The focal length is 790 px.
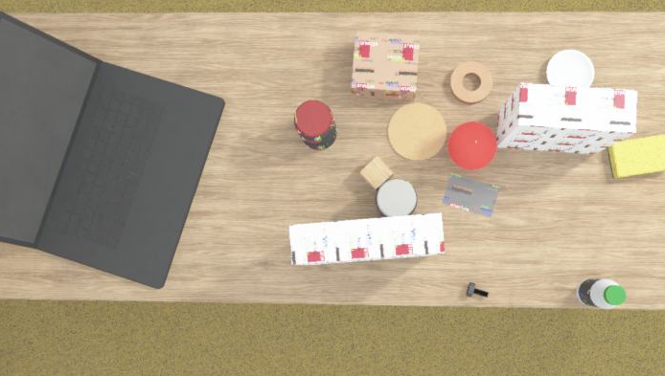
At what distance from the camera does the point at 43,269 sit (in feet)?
4.472

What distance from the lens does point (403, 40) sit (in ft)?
4.259

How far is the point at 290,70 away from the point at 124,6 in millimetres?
1005

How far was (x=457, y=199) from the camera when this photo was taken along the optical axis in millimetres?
1335

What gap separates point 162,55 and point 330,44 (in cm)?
29.6

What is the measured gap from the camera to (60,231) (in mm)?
1355

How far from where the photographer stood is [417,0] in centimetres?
214.5

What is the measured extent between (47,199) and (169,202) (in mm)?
208

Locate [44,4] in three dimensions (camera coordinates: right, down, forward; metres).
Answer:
(-0.803, -0.513, 2.203)

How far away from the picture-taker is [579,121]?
1.124 metres

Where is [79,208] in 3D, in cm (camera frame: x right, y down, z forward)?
(-43.6, 3.5, 135.7)

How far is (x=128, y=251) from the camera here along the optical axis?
1.346m

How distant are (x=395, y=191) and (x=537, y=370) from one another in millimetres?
1015

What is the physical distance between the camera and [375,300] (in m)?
1.327

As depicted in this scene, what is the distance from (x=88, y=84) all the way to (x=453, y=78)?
629 mm

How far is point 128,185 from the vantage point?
1357 mm

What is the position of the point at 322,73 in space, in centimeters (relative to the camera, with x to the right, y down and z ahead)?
(-1.7, -20.0, 137.1)

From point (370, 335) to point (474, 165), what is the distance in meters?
0.895
